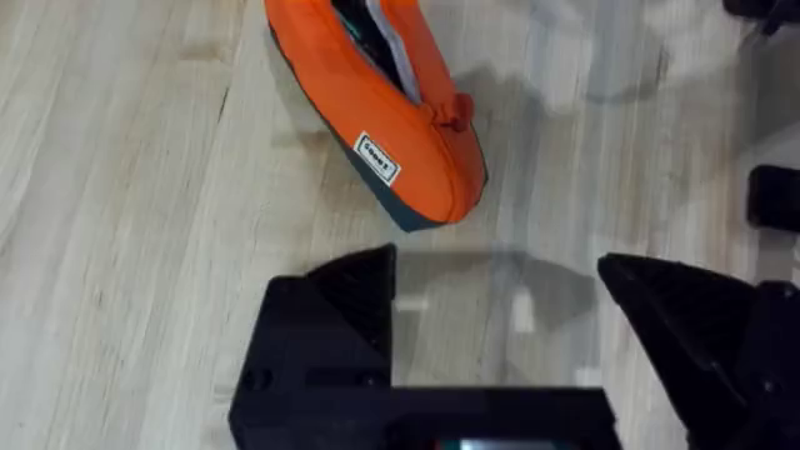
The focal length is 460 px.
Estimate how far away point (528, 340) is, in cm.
32.7
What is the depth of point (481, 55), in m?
0.365
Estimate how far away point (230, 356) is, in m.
0.330
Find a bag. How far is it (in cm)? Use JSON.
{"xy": [389, 113], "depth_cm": 27.4}
